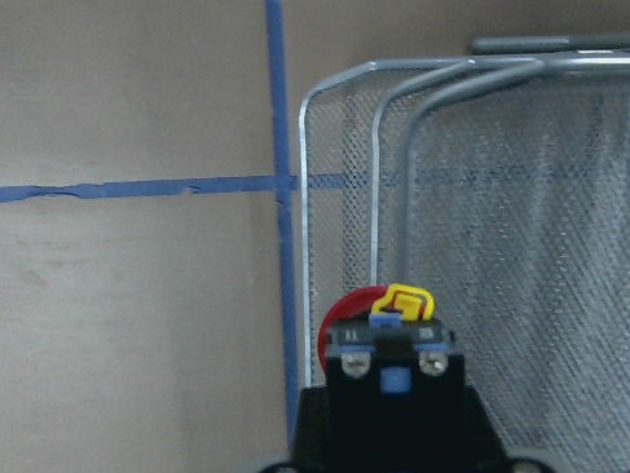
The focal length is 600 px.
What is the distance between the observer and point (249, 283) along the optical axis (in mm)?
400

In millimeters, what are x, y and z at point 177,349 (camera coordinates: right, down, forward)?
(-93, 76, 416)

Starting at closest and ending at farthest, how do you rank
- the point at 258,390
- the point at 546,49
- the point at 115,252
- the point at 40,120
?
the point at 546,49, the point at 40,120, the point at 115,252, the point at 258,390

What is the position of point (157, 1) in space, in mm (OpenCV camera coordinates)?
(-92, -137, 347)

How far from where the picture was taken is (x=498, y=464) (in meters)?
0.119

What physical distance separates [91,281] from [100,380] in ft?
0.240

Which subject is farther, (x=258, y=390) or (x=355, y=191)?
(x=258, y=390)

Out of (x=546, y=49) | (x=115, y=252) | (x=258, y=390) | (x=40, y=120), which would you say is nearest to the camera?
(x=546, y=49)

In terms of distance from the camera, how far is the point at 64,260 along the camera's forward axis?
0.397 m

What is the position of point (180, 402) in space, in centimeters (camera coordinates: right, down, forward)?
(-9.3, 11.5, 42.8)

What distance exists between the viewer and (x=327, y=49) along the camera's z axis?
1.161ft

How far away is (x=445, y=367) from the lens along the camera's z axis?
13.6cm

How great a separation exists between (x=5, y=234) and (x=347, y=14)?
25.6 centimetres

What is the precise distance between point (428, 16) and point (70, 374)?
333 millimetres

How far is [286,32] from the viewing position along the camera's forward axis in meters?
0.351

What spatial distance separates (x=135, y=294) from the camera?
1.324 ft

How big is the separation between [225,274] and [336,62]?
154mm

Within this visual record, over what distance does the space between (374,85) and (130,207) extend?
0.564ft

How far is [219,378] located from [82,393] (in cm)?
9.5

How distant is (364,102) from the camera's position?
1.190ft

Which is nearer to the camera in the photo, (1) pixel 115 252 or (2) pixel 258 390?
(1) pixel 115 252

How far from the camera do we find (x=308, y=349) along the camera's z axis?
410 mm

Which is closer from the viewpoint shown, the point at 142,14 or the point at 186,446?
the point at 142,14
